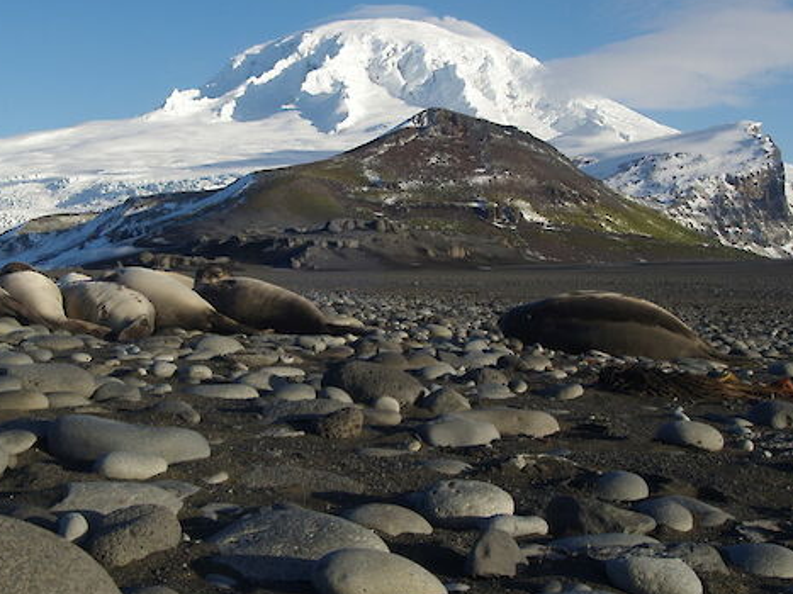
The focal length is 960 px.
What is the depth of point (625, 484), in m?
4.254
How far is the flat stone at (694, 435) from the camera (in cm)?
545.3
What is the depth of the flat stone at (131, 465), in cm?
410.9
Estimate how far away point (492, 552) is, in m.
3.098
